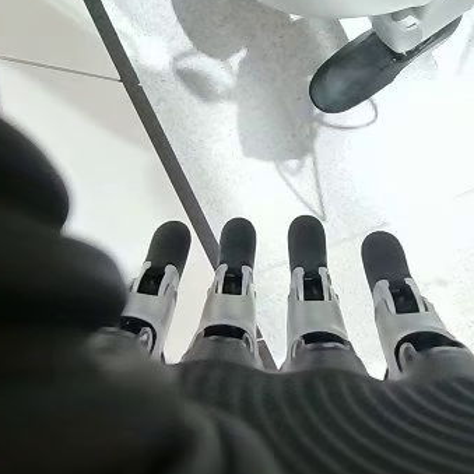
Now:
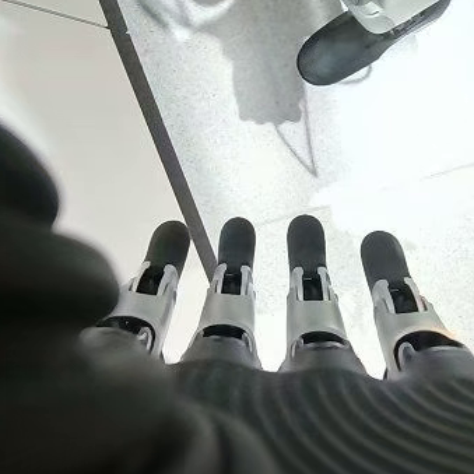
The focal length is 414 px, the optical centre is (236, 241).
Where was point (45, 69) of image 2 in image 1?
[61, 124]
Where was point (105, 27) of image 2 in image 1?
[118, 80]
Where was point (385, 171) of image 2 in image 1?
[413, 193]
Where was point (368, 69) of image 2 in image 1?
[383, 92]
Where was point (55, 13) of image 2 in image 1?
[68, 71]
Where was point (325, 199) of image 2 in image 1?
[353, 228]
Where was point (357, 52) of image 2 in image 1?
[370, 76]
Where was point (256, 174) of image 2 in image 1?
[279, 209]
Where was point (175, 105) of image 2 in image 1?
[191, 149]
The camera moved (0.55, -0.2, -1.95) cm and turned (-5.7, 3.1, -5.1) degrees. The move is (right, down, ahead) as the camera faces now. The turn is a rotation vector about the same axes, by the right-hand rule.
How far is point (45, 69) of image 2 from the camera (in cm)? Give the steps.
Same point in image 1: (61, 124)
Lens distortion: small
With the camera's turn undone = (61, 124) rotated by (5.7, -3.1, 5.1) degrees = (41, 57)
Shift in y = 57 - 69 = -12 px
Pixels from centre = 57 - 241 = -184 px
Depth = (focal length * move down - pixels from centre * move ahead) / shift = (414 * (-0.2) - (-184) * (-1.95)) / (-12) = (-82.8 - 358.8) / (-12) = -441.6 / (-12) = 36.8 cm
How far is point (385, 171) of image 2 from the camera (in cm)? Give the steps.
Same point in image 1: (413, 193)
Lens distortion: small
With the camera's turn undone = (413, 193) rotated by (5.7, -3.1, 5.1) degrees = (395, 167)
Shift in x = 395 - 385 = 10 px
Pixels from centre = 395 - 236 = 159 px
Depth = (focal length * move right - pixels from centre * move ahead) / shift = (414 * 0.55 - 159 * (-1.95)) / 10 = (227.7 - (-310.05)) / 10 = 537.75 / 10 = 53.8 cm
